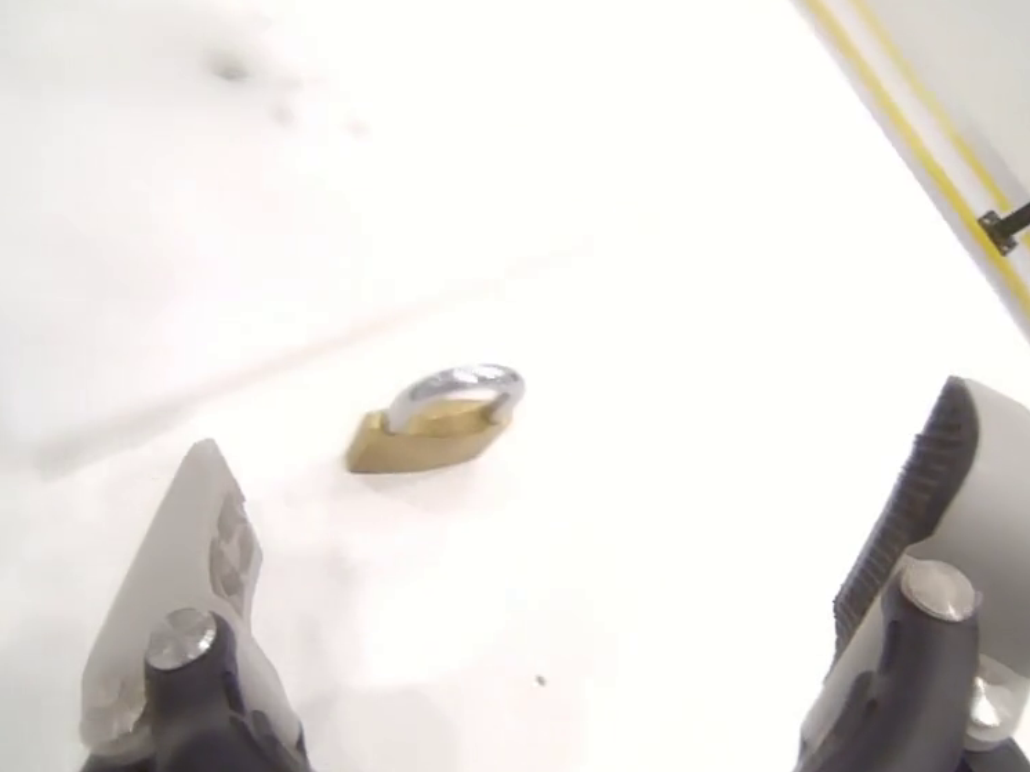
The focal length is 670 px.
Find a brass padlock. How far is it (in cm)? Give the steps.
Location: (443, 420)
Edges: (351, 444), (521, 397)
Size in pixels = √((521 − 351)² + (444 − 397)²) = 176 px
True size ≈ 5.1 cm
Depth = focal length × true size / size in pixels = 670 × 5.1 / 176 = 19.4 cm
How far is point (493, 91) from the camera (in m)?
0.300
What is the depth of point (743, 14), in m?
0.439
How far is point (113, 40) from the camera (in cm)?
21.9
